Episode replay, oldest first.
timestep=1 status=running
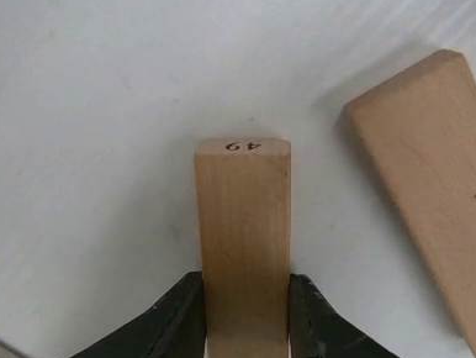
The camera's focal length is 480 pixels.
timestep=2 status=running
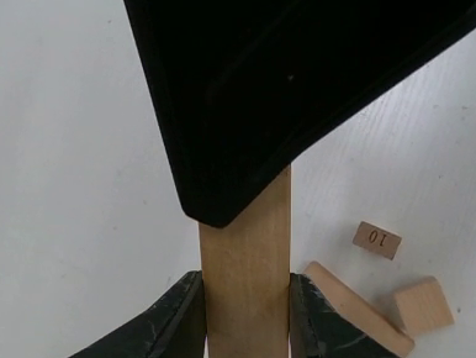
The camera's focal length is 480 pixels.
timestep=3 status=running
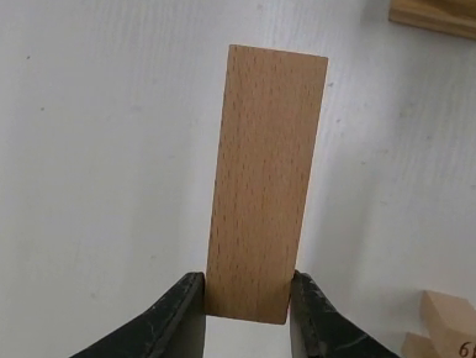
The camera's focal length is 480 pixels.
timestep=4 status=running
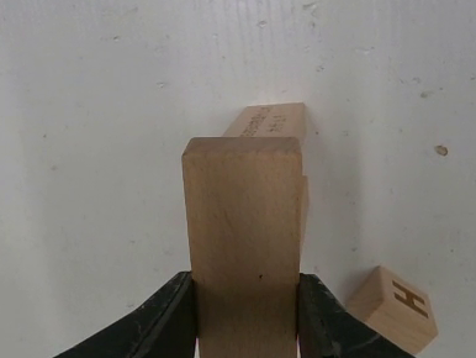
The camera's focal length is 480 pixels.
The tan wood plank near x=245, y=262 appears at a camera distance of 13.0 centimeters.
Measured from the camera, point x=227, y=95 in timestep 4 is 21.0 centimeters away.
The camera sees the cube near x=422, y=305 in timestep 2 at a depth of 29.1 centimeters.
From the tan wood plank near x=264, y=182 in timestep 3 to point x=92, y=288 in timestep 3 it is 23.5 centimeters.
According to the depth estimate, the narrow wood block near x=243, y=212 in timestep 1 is 12.5 centimeters from the camera.
